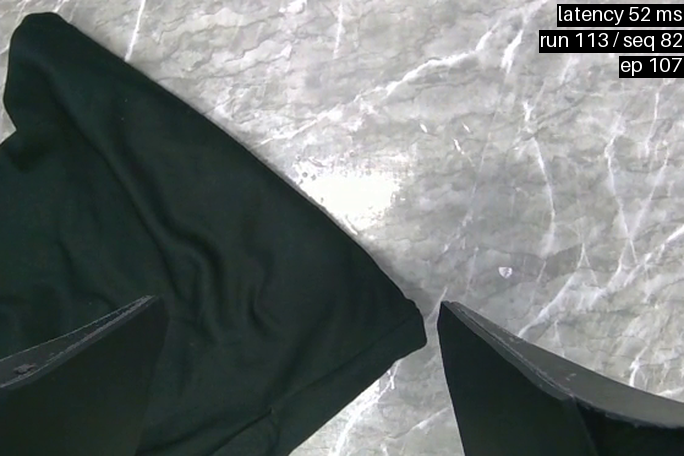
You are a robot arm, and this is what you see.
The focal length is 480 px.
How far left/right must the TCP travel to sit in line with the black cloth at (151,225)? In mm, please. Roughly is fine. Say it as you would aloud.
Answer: left: ninety millimetres
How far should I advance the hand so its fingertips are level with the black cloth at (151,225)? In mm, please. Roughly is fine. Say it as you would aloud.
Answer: one hundred millimetres
